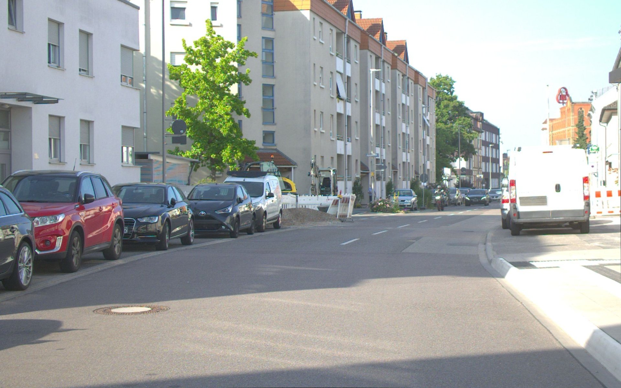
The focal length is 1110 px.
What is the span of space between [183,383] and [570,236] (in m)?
20.5

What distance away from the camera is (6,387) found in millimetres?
8047

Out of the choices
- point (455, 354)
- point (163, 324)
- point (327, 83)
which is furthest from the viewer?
point (327, 83)

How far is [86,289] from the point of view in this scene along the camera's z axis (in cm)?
1498

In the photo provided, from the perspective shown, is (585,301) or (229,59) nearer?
(585,301)

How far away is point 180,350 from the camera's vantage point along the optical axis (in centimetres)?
957

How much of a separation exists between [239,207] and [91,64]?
330 inches

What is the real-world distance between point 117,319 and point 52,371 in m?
3.10

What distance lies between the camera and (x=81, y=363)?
8926mm

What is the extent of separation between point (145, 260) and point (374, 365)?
1177cm

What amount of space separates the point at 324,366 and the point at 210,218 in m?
20.3

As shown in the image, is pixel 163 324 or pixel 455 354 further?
pixel 163 324

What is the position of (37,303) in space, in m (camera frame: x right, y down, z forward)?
(-3.26, 1.35, 13.30)

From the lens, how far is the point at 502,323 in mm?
11410

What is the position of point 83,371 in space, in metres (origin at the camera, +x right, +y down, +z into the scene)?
(-1.76, 1.41, 8.65)

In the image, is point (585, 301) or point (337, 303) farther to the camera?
point (337, 303)

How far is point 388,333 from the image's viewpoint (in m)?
10.6

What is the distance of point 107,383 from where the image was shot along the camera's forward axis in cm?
807

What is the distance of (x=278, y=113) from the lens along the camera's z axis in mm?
66962

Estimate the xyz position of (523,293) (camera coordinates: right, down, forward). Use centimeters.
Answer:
(284, 136, 1467)

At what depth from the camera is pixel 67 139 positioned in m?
32.7

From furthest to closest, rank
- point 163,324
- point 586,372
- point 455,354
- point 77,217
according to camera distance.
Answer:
point 77,217 > point 163,324 > point 455,354 > point 586,372

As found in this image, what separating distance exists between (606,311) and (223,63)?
157 ft
